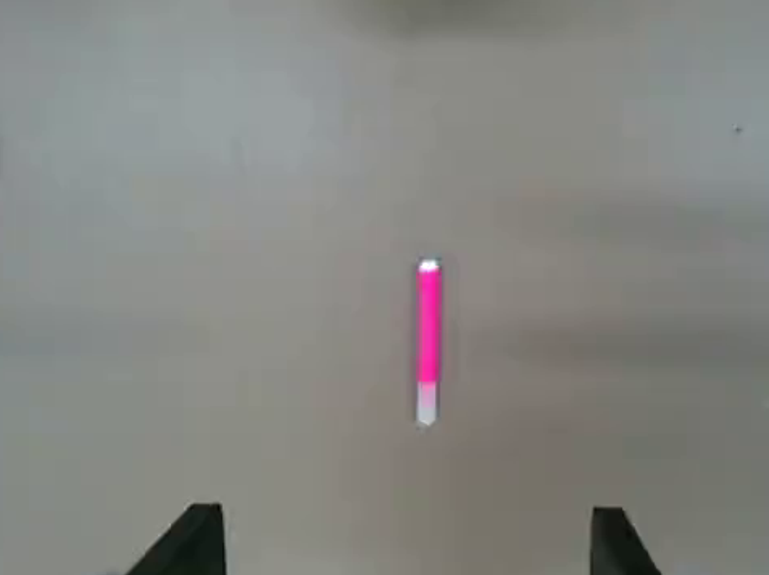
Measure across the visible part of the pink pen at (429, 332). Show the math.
Physical size ≈ 13.5 cm
Edges: (428, 426), (430, 260)
Apparent size = √((430 - 428)² + (426 - 260)²) = 166 px
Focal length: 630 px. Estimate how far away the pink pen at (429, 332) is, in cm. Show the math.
Distance = focal length · physical size / apparent size = 630 · 13.5 / 166 = 51.2 cm
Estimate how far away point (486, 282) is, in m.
0.490
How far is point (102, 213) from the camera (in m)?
0.479
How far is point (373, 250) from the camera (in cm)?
48.5
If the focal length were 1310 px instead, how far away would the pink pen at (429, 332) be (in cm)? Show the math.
Distance = focal length · physical size / apparent size = 1310 · 13.5 / 166 = 106.5 cm
